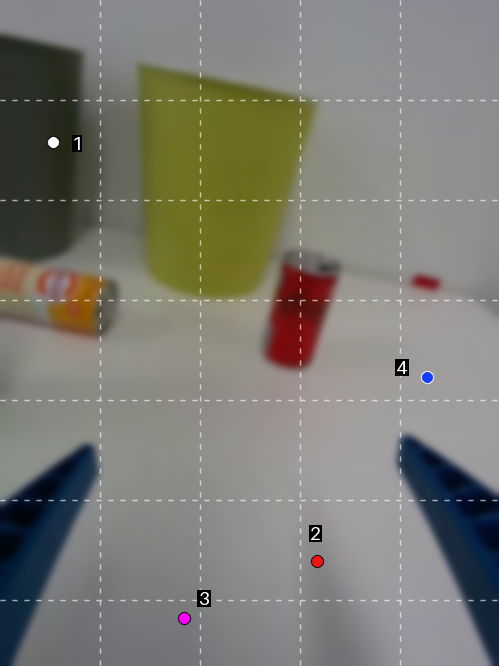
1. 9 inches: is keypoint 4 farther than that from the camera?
Yes
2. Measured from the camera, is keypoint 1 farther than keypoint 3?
Yes
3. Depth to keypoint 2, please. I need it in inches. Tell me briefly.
Close to 9.3 inches.
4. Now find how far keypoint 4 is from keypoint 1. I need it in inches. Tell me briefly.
18.8 inches
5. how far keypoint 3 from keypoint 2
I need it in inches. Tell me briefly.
I'd say 3.2 inches.
